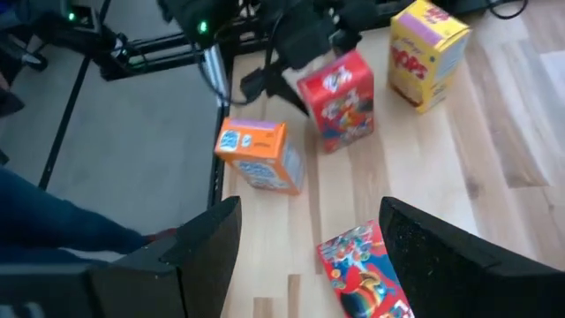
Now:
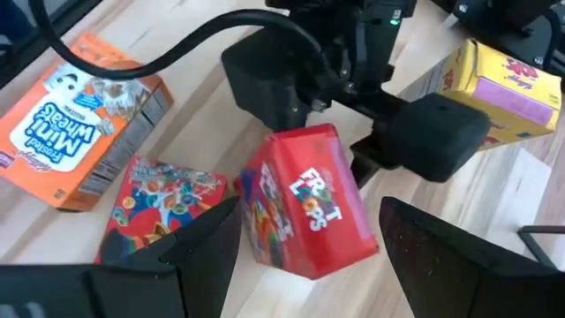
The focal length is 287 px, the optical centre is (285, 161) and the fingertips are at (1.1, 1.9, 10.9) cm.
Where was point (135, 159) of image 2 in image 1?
[319, 247]
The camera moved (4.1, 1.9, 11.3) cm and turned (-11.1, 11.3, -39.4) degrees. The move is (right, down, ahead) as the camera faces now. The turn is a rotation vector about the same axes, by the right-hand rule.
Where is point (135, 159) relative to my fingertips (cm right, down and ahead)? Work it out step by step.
In image 1: (319, 247)
Lens distortion: small
Corrected for the turn = (319, 247) rotated by (11.1, -11.3, 39.4) degrees = (224, 177)
Disparity in x = 224 − 135 = 89 px
Pixels from centre = 224 − 285 = -61 px
Depth = (focal length × move right − pixels from centre × move ahead) ÷ disparity = (287 × 4.1 − (-61) × 11.3) ÷ 89 = (1176.7 − (-689.3)) ÷ 89 = 1866 ÷ 89 = 21.0 cm
Right of the camera = (x − centre x) × depth ÷ focal length = (135 − 285) × 21.0 ÷ 287 = -11.0 cm
Down from the camera = (y − centre y) × depth ÷ focal length = (159 − 161) × 21.0 ÷ 287 = -0.1 cm
Offset = (right, down, depth) − fingertips = (-11.0, -0.1, 21.0) − (1.1, 1.9, 10.9) = (-12.1, -2.0, 10.1) cm
Between the fingers? no
